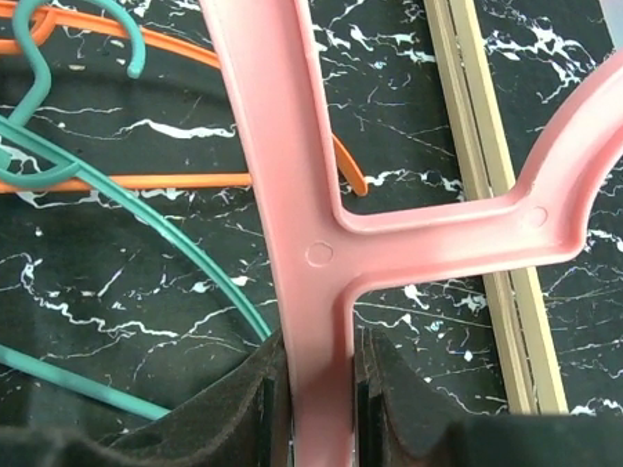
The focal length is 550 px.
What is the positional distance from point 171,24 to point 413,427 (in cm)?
32.8

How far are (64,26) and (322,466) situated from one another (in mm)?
291

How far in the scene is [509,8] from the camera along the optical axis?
1.555 ft

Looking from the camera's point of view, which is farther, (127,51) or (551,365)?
(127,51)

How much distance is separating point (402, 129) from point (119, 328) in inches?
8.96

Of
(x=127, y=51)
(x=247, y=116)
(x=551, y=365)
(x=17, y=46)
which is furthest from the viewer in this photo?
(x=127, y=51)

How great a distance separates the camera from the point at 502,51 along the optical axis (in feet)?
1.48

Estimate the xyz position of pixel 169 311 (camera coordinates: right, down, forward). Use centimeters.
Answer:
(-7.3, 4.1, 28.6)

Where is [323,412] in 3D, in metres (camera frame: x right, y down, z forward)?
(0.003, 0.044, 0.131)

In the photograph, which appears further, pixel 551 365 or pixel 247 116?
pixel 551 365

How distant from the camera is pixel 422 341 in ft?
1.09

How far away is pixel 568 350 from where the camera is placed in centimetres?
37.1

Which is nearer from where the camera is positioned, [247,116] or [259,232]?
[247,116]

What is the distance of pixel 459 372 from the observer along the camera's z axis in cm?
33.3

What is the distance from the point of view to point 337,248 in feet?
0.37

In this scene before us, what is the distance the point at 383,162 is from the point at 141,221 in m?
0.16

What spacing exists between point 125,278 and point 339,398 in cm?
18.7

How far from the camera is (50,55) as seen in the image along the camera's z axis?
0.31 metres

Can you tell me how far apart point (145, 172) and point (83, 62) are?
0.07 m

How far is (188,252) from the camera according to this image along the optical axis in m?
0.28

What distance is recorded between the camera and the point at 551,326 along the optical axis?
37.2 centimetres

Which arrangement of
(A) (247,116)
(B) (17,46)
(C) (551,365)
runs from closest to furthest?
(A) (247,116)
(B) (17,46)
(C) (551,365)

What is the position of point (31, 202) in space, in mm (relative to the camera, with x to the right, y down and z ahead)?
(-139, -15, 283)
